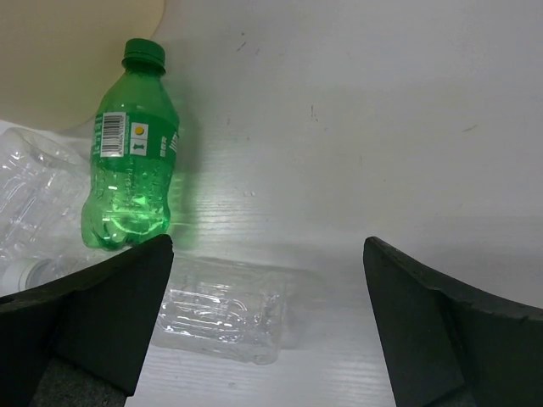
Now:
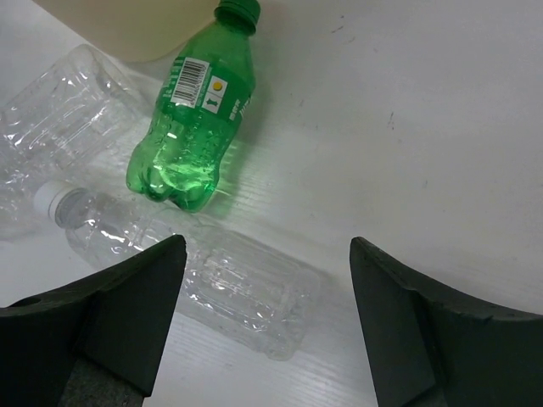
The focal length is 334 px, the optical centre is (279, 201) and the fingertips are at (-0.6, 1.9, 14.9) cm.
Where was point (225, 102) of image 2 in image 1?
[151, 142]
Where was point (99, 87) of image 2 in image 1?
[36, 162]
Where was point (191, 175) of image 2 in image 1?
[143, 217]
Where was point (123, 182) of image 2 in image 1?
[82, 242]
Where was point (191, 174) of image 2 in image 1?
[142, 216]
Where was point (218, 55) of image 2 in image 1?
[134, 103]
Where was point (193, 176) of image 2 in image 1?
[145, 218]
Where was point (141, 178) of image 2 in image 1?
[95, 234]
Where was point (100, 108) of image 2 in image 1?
[46, 180]
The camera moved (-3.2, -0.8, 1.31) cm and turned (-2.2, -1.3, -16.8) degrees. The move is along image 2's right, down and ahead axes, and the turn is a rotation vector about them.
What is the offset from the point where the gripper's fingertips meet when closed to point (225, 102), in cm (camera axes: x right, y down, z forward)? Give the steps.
Same point in image 1: (151, 142)
Lens distortion: small
Without the rotation = (151, 142) rotated by (2.2, 1.3, 16.8) degrees = (183, 96)
Disparity in x = 183 - 225 = -42 px
Pixels from centre = 183 - 279 = -96 px
Depth = (focal length * move right - pixels from centre * move ahead) / disparity = (334 * (-3.2) - (-96) * 1.31) / (-42) = (-1068.8 - (-125.76)) / (-42) = -943.04 / (-42) = 22.5 cm
Right of the camera = (x - centre x) * depth / focal length = (225 - 279) * 22.5 / 334 = -3.6 cm
Down from the camera = (y - centre y) * depth / focal length = (102 - 201) * 22.5 / 334 = -6.7 cm
From the fingertips = (right, down, depth) - fingertips = (-3.6, -6.7, 22.5) - (-0.6, 1.9, 14.9) = (-3.0, -8.6, 7.6) cm
Would the fingertips close on that exact spot? no
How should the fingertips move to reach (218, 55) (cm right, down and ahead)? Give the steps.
Same point in image 1: (134, 103)
Lens distortion: small
Without the rotation = (134, 103) rotated by (2.2, 1.3, 16.8) degrees = (177, 53)
Disparity in x = 177 - 218 = -41 px
Pixels from centre = 177 - 279 = -102 px
Depth = (focal length * move right - pixels from centre * move ahead) / disparity = (334 * (-3.2) - (-102) * 1.31) / (-41) = (-1068.8 - (-133.62)) / (-41) = -935.18 / (-41) = 22.8 cm
Right of the camera = (x - centre x) * depth / focal length = (218 - 279) * 22.8 / 334 = -4.2 cm
Down from the camera = (y - centre y) * depth / focal length = (55 - 201) * 22.8 / 334 = -10.0 cm
From the fingertips = (right, down, depth) - fingertips = (-4.2, -10.0, 22.8) - (-0.6, 1.9, 14.9) = (-3.6, -11.9, 7.9) cm
Would the fingertips close on that exact spot? no
